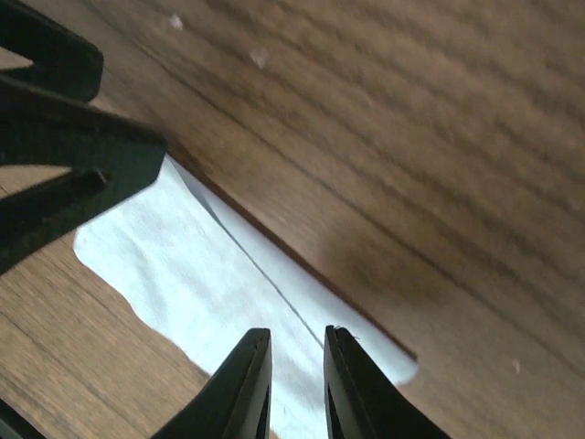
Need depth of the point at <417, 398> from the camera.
About 12.5cm
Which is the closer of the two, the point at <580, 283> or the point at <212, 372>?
The point at <580, 283>
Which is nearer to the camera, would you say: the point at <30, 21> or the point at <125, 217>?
The point at <30, 21>
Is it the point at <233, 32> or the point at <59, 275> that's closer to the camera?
The point at <233, 32>
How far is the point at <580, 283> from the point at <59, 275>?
About 19.6cm
